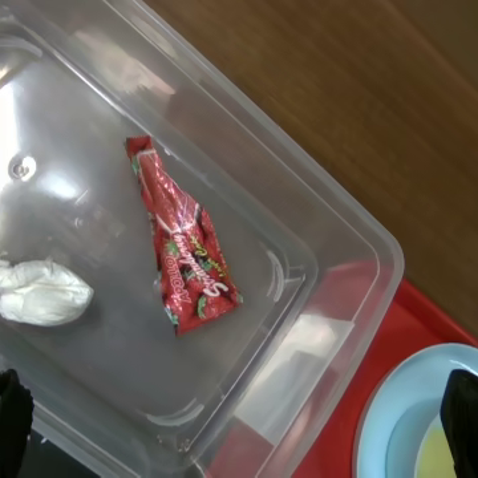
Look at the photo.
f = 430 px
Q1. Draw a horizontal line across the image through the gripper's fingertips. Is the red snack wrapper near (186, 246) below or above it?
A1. above

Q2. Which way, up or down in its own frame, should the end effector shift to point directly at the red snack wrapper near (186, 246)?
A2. down

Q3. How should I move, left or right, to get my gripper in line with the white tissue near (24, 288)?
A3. left

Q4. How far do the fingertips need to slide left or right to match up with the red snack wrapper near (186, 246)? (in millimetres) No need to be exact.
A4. left 35

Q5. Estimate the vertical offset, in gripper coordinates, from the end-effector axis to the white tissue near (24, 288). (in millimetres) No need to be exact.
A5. down 62

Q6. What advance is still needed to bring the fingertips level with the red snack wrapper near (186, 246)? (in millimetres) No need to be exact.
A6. 193

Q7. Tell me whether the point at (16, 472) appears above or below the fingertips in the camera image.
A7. below

